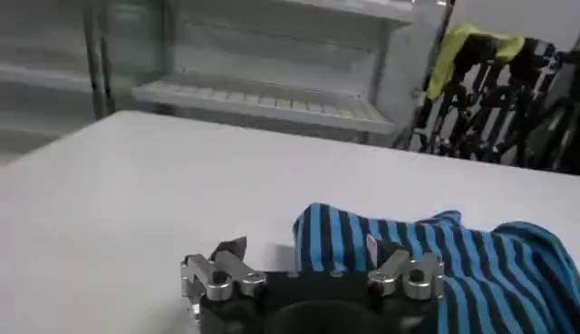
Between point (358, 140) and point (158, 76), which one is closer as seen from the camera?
point (158, 76)

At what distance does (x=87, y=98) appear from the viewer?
1277mm

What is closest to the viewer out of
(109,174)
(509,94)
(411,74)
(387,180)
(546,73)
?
(109,174)

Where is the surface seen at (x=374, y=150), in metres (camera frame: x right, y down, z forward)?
(0.166, -0.041, 0.594)

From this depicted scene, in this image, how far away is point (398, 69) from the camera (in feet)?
3.573

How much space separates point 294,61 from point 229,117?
38.1 cm

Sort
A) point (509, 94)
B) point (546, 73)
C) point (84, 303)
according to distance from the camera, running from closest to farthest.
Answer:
1. point (84, 303)
2. point (509, 94)
3. point (546, 73)

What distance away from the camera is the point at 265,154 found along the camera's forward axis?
0.495 m

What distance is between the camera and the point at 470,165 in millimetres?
593

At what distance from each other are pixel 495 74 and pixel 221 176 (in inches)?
45.97

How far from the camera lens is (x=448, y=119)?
1.141 m

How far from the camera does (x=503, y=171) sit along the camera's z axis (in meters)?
0.587

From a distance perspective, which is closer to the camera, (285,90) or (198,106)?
(198,106)

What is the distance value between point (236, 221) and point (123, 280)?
0.119 meters

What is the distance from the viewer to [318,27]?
1.250 m

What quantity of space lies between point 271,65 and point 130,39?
21.96 inches

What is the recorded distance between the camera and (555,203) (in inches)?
19.13

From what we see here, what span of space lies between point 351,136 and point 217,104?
655 millimetres

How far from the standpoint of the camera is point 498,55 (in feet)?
3.493

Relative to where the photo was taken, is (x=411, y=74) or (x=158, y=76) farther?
(x=158, y=76)

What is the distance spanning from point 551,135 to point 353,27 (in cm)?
96.7

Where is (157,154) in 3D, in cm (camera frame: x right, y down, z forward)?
(-19.6, -2.3, 43.6)

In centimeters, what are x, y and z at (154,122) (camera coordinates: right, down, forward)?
(-25.3, -8.8, 55.2)
